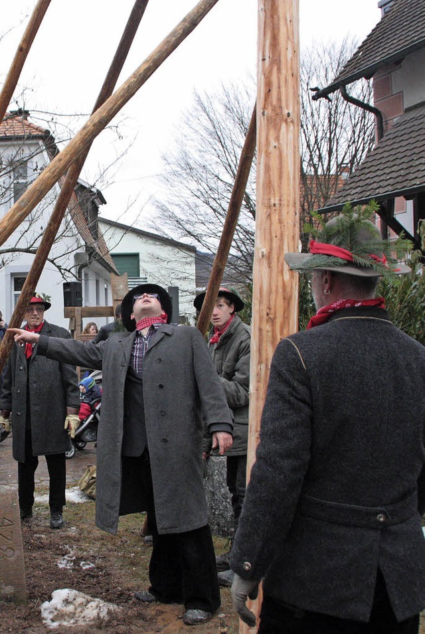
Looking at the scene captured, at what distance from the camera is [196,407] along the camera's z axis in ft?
12.6

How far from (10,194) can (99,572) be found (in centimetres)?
1121

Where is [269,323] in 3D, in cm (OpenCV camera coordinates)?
(28, 3, 316)

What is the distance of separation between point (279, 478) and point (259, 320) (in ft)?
4.58

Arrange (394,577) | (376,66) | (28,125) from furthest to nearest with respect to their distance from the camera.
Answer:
(28,125)
(376,66)
(394,577)

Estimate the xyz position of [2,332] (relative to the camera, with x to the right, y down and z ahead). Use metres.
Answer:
(-2.83, 0.21, 8.80)

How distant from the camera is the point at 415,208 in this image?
9.74m

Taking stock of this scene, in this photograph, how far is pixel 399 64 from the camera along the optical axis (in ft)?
34.5

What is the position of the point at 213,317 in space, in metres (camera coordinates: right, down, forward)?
(0.01, 0.00, 4.70)

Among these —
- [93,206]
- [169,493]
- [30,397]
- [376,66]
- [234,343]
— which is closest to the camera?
[169,493]

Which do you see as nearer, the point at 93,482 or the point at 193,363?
the point at 193,363

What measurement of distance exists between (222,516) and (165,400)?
1872 millimetres

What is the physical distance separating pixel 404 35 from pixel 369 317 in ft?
31.9

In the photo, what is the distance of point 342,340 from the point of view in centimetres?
197

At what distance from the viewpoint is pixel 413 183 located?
28.1 feet

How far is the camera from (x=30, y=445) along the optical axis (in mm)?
5613

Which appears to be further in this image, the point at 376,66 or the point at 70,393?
the point at 376,66

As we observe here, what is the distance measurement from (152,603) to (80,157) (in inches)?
104

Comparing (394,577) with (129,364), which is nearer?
(394,577)

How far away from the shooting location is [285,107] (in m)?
3.20

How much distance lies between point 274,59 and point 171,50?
64cm

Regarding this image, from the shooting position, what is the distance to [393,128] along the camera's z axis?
10391 millimetres

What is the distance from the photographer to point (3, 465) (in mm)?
8102
